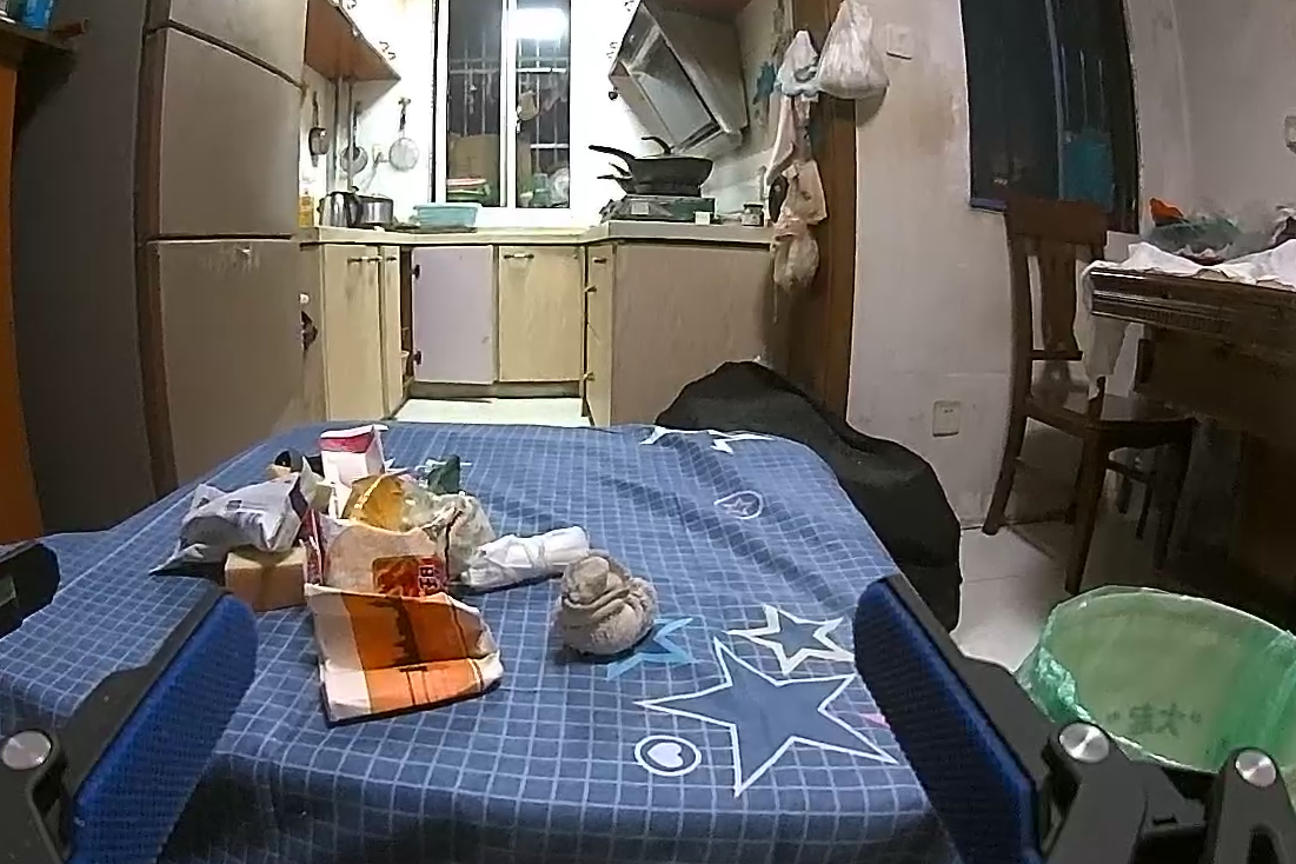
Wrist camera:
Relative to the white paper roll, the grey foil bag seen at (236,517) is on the left in the image.
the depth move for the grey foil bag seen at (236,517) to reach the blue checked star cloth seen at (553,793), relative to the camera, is closer
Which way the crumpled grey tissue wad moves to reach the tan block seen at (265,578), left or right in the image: left.
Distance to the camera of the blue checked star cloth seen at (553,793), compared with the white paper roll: closer.
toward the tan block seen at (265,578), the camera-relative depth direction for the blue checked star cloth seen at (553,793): farther
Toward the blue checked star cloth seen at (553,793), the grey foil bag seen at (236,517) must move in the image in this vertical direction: down.
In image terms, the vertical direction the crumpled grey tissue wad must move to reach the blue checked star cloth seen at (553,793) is down.
